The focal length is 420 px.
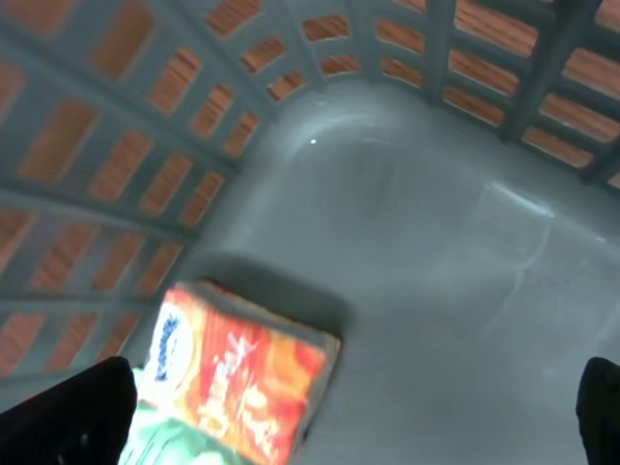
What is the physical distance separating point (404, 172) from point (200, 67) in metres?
0.10

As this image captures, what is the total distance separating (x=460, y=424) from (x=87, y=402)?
147 millimetres

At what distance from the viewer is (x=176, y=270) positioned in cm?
20.5

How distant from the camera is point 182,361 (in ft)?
0.60

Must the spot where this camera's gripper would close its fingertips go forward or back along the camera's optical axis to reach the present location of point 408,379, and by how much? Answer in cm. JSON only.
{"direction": "forward", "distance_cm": 8.5}

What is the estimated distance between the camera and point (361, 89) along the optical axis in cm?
19.2

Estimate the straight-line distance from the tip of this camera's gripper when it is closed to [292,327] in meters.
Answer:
0.09

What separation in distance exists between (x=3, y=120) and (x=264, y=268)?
116 millimetres

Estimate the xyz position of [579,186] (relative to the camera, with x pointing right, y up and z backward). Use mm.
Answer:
(110, 19, -161)

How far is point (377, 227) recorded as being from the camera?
19.2cm

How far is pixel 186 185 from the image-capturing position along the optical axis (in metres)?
0.18

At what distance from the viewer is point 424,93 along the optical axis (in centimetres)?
17.5

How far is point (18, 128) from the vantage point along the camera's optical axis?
0.388 ft

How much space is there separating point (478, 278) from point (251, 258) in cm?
10.6

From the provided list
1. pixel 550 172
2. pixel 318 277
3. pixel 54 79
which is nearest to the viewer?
pixel 54 79

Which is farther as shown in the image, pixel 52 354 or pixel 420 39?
pixel 52 354

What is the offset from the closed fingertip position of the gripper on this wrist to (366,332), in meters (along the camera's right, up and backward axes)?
(0.017, -0.011, -0.093)

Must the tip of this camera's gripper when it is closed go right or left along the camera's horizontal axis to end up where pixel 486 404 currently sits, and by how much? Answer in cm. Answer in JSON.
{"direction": "right", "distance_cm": 6.5}

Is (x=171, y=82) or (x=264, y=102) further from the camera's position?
(x=264, y=102)

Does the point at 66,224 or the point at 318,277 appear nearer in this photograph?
the point at 66,224

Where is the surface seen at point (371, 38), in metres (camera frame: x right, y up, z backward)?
(0.024, 0.074, -0.157)

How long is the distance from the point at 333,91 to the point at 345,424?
0.494 feet

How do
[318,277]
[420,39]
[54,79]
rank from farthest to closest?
[318,277], [420,39], [54,79]

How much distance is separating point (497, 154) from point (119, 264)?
0.16 m

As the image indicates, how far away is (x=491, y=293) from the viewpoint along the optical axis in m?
0.17

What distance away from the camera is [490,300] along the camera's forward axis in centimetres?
17.3

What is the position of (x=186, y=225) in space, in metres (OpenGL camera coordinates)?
(-0.055, 0.003, -0.195)
